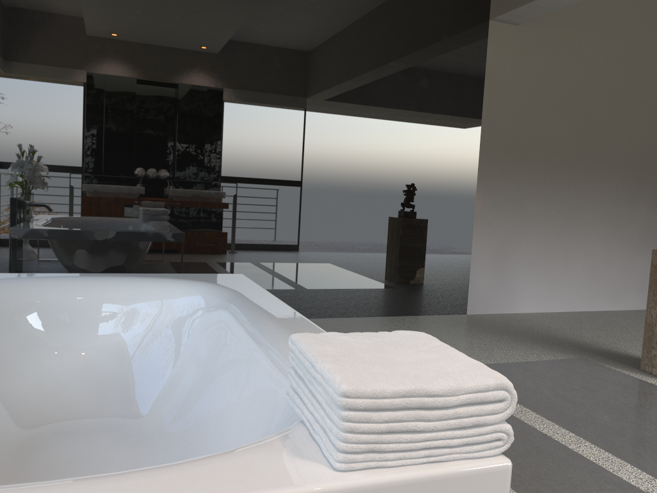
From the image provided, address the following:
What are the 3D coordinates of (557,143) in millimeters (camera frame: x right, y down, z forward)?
(1916, -813, 4752)

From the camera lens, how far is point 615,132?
4962 millimetres

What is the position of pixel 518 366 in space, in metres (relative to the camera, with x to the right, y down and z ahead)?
(1.07, 0.71, 3.20)

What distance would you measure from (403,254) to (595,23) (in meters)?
2.59

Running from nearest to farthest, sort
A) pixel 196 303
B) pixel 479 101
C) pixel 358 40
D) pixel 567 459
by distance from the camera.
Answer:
pixel 567 459
pixel 196 303
pixel 358 40
pixel 479 101

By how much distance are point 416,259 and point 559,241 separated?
4.54ft

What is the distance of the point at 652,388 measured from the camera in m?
2.94

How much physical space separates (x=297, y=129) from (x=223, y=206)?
74 cm

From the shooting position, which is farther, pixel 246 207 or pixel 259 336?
pixel 246 207

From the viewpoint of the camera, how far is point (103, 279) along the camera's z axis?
7.77 feet

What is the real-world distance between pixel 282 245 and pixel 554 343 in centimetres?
195

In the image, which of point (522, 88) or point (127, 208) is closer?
point (127, 208)

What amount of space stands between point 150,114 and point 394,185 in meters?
1.79

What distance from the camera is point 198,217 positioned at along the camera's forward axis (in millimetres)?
3759

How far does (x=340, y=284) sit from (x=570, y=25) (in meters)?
2.87

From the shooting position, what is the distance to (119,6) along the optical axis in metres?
3.47

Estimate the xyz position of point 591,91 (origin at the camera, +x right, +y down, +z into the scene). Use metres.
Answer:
(2.23, -1.27, 4.82)

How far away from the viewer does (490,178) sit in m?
4.55

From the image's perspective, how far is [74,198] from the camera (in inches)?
137

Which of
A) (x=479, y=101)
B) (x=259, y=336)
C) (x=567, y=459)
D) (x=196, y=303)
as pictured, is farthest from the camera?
(x=479, y=101)

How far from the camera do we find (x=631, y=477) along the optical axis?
1.93 m

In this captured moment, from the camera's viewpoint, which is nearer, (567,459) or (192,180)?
(567,459)

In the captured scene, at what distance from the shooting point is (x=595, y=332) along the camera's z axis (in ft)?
13.8
